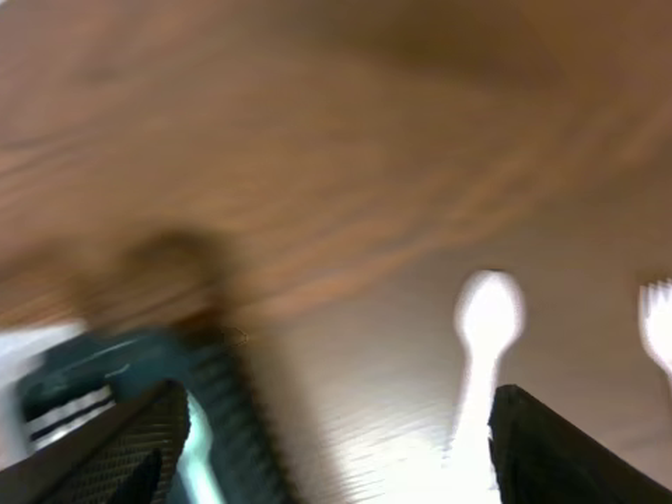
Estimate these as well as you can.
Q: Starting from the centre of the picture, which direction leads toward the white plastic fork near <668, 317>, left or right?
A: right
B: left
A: A
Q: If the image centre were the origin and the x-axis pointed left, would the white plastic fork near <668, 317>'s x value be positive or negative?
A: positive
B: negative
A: B
